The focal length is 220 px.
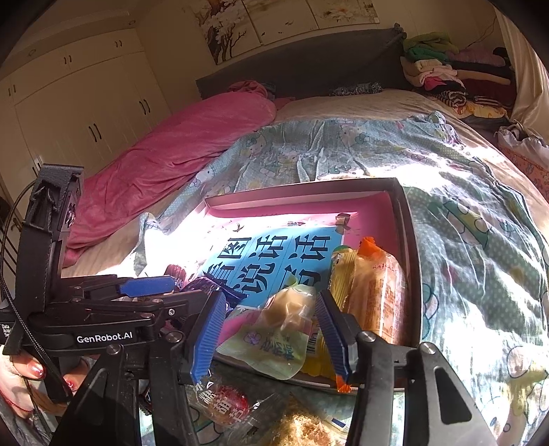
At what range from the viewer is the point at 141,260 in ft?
1.099

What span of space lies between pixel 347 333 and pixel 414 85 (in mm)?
1800

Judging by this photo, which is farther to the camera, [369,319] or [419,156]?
[419,156]

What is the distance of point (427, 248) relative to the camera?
16.8 centimetres

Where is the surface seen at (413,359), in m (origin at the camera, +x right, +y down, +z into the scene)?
(0.056, 0.053, 0.060)

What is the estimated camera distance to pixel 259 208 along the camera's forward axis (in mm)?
326

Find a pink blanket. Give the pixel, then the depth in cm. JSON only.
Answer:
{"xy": [177, 148], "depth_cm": 66.7}

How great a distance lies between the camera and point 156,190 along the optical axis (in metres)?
0.603

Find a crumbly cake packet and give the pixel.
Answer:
[303, 429]

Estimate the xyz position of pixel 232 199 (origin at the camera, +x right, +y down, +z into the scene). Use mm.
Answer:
(-66, -37, 341)

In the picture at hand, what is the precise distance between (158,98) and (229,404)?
10.483 ft

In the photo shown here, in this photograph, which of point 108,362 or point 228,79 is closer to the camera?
point 108,362

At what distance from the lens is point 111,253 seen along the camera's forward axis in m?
0.420

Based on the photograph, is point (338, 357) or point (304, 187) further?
point (304, 187)

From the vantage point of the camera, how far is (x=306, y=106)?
46.46 inches

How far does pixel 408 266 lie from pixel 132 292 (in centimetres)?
24.8

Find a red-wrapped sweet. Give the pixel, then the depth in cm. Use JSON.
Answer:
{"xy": [222, 404], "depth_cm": 9.8}

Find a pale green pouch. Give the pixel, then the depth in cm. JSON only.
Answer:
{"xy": [275, 338], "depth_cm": 13.7}

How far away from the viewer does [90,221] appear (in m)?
0.504

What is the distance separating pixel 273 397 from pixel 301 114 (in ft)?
3.518

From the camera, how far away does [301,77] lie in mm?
1630
